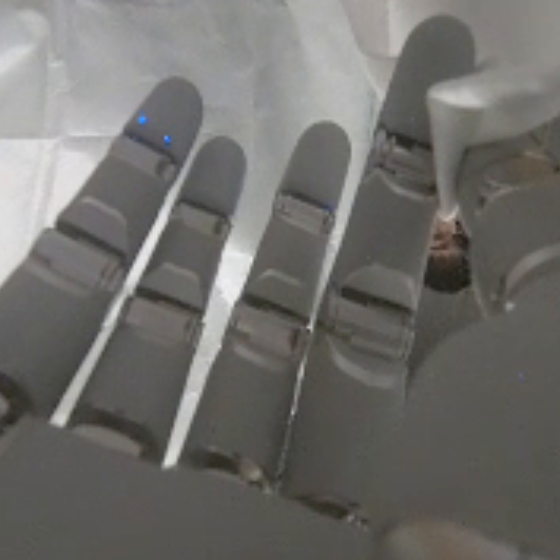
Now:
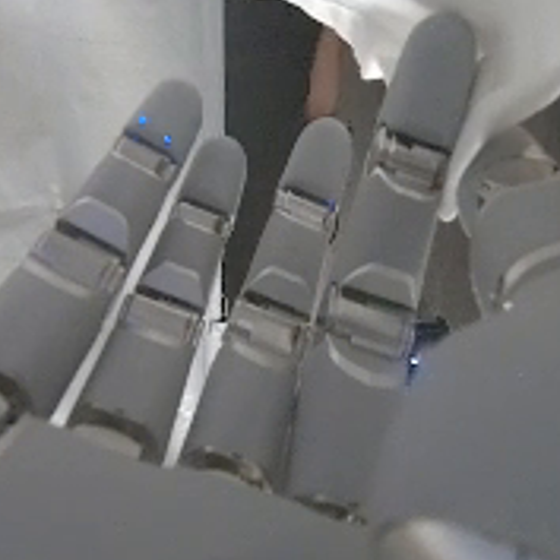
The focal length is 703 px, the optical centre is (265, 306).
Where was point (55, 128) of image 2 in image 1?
out of view
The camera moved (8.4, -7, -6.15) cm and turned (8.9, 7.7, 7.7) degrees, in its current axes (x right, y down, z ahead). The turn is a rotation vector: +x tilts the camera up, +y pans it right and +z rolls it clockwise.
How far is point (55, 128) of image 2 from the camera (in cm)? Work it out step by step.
Same point in image 1: out of view, so can't triangulate
Depth by eye: about 74.1 cm
